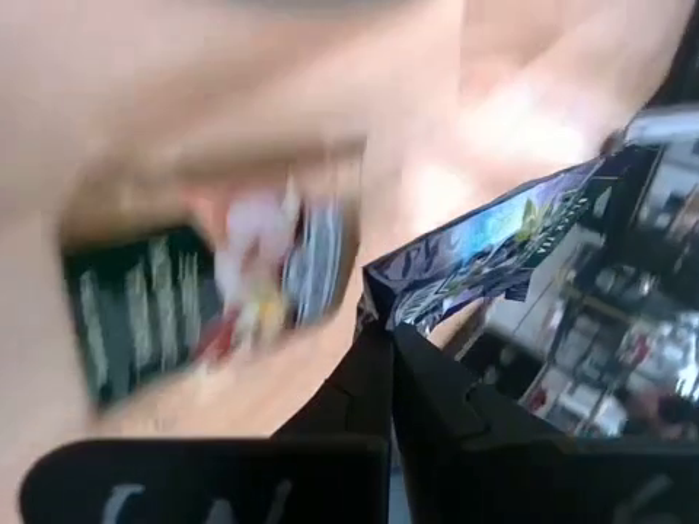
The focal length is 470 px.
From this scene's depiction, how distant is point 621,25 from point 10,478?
0.366 metres

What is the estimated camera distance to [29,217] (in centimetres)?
7.8

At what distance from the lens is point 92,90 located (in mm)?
78

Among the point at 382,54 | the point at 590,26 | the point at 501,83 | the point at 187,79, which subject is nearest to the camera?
the point at 187,79

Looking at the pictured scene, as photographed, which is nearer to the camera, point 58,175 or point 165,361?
point 58,175

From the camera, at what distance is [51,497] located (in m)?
0.035

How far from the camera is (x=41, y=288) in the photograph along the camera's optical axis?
8.5 centimetres

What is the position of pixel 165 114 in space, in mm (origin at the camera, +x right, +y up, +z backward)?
(-35, 28, -89)

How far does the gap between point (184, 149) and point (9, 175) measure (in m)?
0.031

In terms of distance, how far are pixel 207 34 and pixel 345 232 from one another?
0.062 meters

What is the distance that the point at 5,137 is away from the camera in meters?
0.071

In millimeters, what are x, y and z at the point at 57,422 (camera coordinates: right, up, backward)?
(-62, -34, -99)

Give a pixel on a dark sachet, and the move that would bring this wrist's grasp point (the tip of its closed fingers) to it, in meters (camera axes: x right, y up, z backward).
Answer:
[519,235], offset (0.036, 0.027, -0.016)

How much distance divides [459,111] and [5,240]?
15.2 cm

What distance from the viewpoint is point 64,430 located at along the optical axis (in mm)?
101

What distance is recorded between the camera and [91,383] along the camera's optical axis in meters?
0.099

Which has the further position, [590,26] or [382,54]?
[590,26]

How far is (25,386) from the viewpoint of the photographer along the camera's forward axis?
90 millimetres
